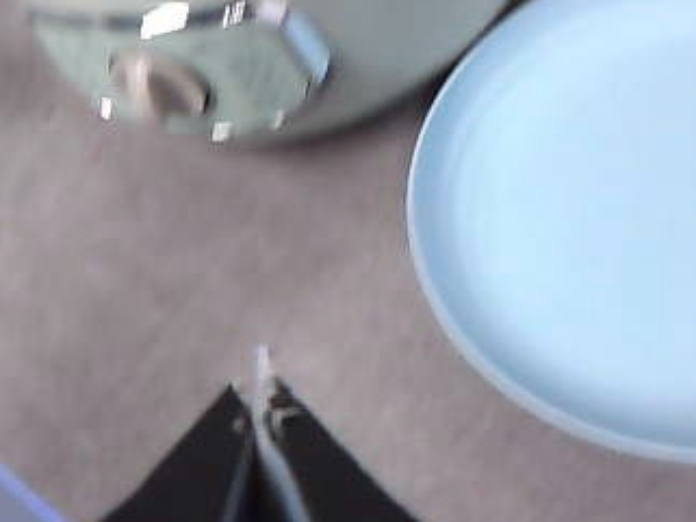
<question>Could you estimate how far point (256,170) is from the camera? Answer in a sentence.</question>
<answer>That's 17.5 inches.</answer>
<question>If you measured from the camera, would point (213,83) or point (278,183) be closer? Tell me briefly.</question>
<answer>Point (213,83).</answer>
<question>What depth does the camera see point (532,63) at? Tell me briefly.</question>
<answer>Estimated at 16.2 inches.</answer>
